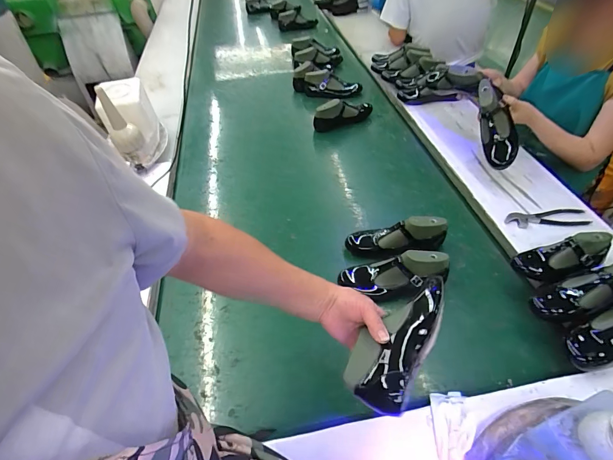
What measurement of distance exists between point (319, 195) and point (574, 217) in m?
0.658

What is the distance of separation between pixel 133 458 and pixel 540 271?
81.5cm

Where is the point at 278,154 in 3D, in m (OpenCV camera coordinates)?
(-0.099, -0.265, 1.202)

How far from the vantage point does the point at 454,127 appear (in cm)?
119.0

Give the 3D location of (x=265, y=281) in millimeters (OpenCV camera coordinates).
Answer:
(-57, 71, 477)

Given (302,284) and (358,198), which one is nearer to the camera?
(302,284)

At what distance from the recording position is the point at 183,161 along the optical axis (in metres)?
1.223

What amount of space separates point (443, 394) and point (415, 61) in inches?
49.81

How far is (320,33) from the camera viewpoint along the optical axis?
2200 mm

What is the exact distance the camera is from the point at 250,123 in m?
1.365

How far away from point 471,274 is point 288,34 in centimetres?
210.6

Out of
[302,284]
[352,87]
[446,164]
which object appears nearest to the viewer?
[302,284]

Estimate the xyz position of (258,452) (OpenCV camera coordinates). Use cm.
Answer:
(-5.7, 26.8, 40.9)

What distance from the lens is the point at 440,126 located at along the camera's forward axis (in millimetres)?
1225

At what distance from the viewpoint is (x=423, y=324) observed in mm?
500

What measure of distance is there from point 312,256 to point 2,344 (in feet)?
2.512

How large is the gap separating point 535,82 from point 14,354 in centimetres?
137.0

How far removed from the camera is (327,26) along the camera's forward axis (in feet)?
7.322

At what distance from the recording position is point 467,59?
1.770 meters

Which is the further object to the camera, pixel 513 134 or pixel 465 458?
pixel 513 134

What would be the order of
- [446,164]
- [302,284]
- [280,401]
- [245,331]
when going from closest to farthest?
[302,284] < [280,401] < [245,331] < [446,164]

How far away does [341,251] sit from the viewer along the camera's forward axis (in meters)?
0.884
